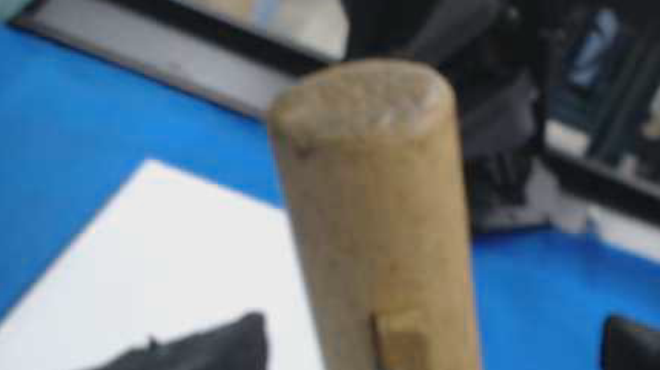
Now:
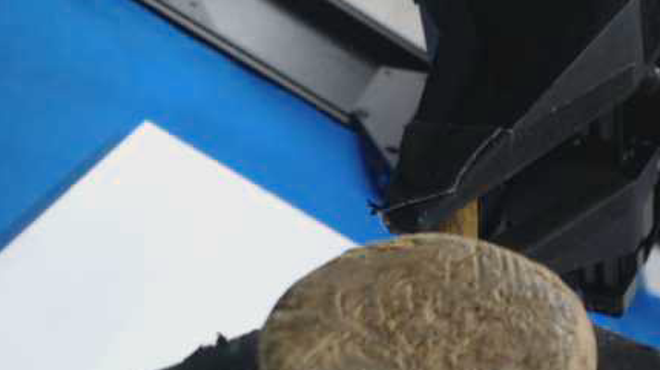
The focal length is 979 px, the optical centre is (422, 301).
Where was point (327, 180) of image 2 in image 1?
hidden
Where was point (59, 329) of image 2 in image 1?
[105, 321]
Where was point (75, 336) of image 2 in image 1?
[119, 325]
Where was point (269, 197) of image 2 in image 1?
[261, 207]
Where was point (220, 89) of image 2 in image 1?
[207, 129]
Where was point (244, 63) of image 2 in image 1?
[224, 106]
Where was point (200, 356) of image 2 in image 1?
on the gripper
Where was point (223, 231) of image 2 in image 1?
[226, 236]
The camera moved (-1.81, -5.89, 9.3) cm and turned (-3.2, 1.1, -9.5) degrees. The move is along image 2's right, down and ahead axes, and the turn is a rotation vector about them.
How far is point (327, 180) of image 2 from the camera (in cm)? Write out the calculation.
Same point in image 1: hidden, so can't triangulate
Estimated depth ~ 61.4 cm
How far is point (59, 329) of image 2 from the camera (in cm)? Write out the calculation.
Same point in image 1: (105, 321)
Lens distortion: small
Corrected for the turn = (105, 321) rotated by (3.2, -1.1, 9.5) degrees = (89, 212)
Parallax in y = 212 - 329 = -117 px
Pixels from centre = 212 - 301 = -89 px
Depth = (focal length * move down - pixels from centre * move ahead) / parallax = (979 * (-5.89) - (-89) * 9.3) / (-117) = (-5766.31 - (-827.7)) / (-117) = -4938.61 / (-117) = 42.2 cm
